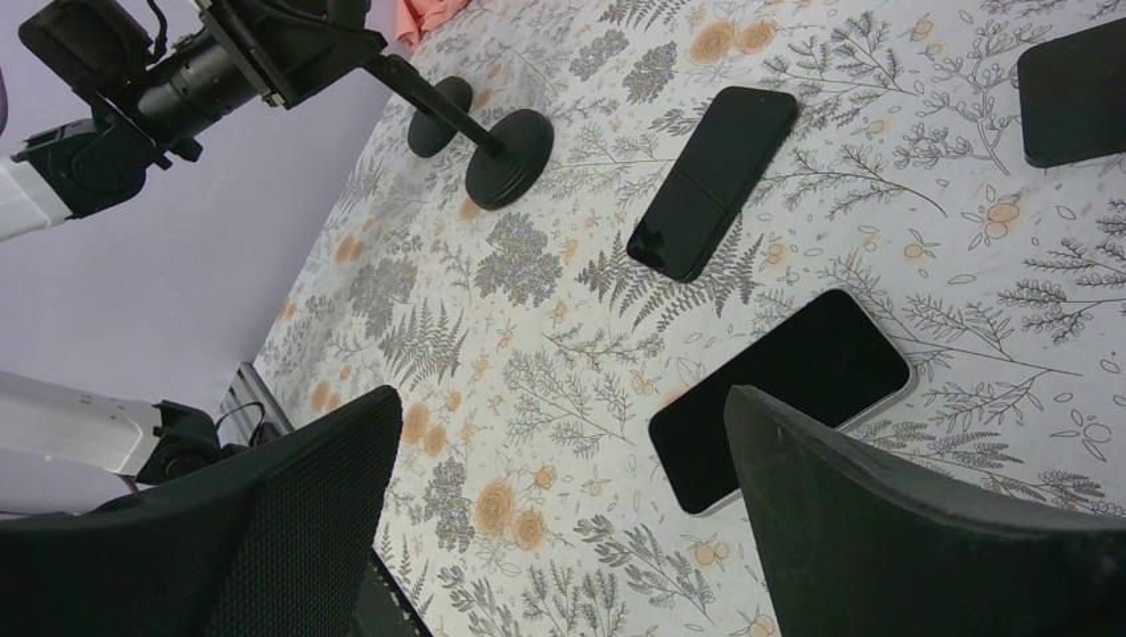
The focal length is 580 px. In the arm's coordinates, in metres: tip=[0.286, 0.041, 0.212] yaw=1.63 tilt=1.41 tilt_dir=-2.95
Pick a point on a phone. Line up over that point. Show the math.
Phone: pixel (748, 118)
Going straight down, the gripper lands at: (829, 505)
Error right in the image ≈ 0.002 m
Error up in the image ≈ 0.261 m
Image right, in the arm's axes = (cos(yaw), sin(yaw)) = (cos(1.63), sin(1.63)) = (-0.059, 0.998)
Image up, in the arm's axes = (-sin(yaw), cos(yaw)) = (-0.998, -0.059)
Move = error right · image right + error up · image up = 0.002 · (-0.059, 0.998) + 0.261 · (-0.998, -0.059) = (-0.261, -0.013) m
New position = tip + move = (0.286, 0.041) + (-0.261, -0.013) = (0.025, 0.028) m
Distance to move = √((-0.261)² + (-0.013)²) = 0.261 m
Already lined up (within 0.02 m)? 0.261 ≥ 0.02, so no
